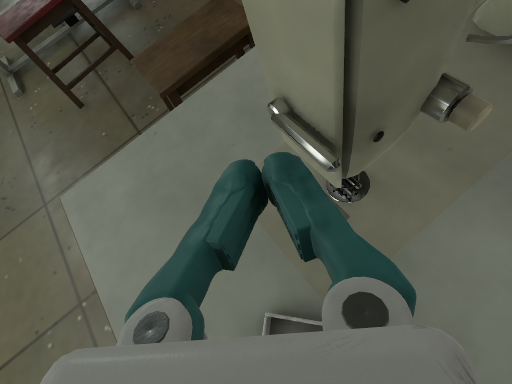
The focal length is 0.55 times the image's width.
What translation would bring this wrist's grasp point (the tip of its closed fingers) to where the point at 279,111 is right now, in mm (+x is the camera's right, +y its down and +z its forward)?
(11, -46, 68)

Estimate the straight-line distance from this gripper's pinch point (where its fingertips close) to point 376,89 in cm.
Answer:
7.1

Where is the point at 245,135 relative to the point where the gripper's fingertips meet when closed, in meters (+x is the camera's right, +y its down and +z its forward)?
(-0.018, -0.068, 0.263)

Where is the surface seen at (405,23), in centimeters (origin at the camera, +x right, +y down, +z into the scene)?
(5.9, -6.7, 11.5)

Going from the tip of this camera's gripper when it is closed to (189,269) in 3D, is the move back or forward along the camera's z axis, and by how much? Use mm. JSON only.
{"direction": "back", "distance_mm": 37}

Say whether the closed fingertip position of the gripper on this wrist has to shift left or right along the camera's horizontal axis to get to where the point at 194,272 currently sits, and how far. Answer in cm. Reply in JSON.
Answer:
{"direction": "left", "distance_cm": 2.2}

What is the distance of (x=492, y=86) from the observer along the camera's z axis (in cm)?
32.6

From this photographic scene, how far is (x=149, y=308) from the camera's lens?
0.248 ft

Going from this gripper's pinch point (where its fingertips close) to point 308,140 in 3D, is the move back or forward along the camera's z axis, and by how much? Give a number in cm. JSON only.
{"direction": "forward", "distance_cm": 5.4}

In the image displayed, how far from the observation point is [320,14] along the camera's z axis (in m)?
0.107

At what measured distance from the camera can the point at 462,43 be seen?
359mm

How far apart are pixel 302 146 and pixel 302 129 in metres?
0.011

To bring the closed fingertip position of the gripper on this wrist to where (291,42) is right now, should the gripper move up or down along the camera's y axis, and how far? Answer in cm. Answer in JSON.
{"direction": "up", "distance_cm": 6.4}

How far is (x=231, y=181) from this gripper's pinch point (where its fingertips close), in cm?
2.0

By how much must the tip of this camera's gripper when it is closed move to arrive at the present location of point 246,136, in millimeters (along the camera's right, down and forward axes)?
(-17, -67, 262)

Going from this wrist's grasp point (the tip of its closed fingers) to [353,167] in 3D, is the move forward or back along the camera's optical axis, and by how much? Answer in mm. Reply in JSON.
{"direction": "forward", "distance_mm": 90}

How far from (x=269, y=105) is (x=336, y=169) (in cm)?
6.4

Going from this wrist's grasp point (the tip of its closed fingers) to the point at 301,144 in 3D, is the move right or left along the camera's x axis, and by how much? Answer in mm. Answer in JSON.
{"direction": "right", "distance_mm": 24}

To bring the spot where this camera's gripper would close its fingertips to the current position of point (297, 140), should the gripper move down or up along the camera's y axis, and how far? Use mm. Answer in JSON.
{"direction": "up", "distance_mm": 25}
